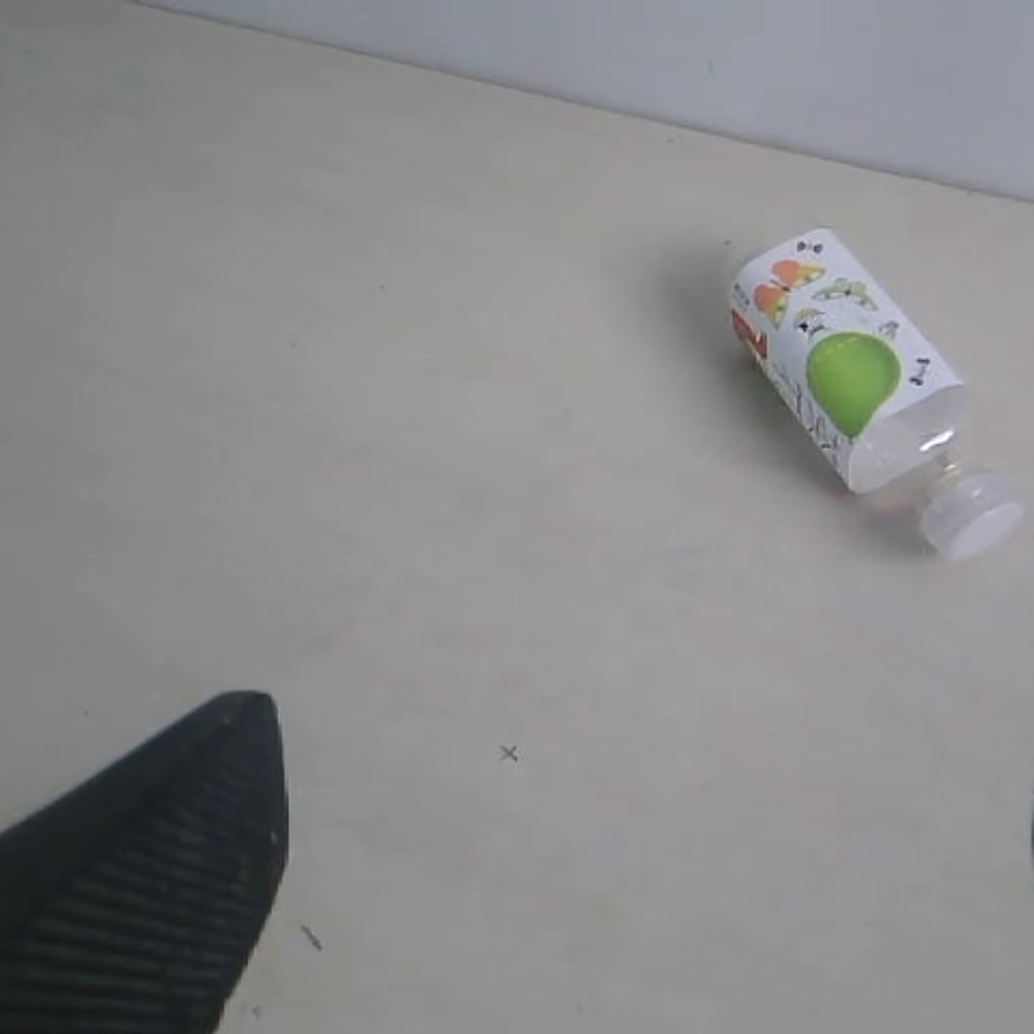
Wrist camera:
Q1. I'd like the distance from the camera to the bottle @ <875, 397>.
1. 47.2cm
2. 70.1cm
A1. 1

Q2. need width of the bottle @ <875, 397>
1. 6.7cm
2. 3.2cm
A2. 1

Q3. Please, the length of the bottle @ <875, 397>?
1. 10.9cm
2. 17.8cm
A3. 2

